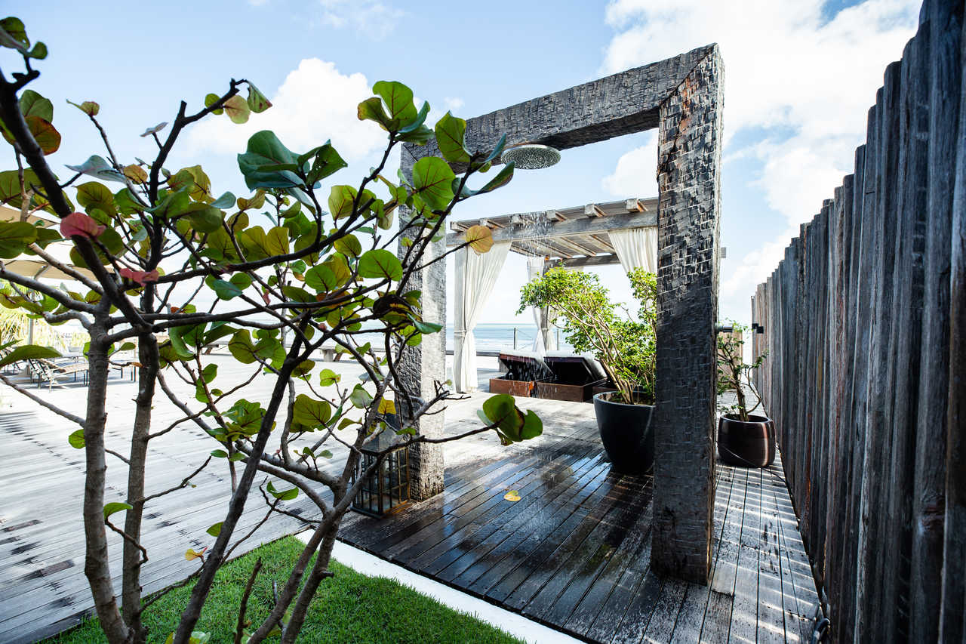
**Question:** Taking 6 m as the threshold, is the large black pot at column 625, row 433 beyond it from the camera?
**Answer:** No.

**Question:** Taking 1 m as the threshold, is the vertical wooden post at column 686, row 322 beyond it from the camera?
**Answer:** Yes.

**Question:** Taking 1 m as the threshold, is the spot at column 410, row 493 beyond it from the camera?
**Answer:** Yes.

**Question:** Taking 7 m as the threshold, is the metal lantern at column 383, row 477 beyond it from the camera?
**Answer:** No.

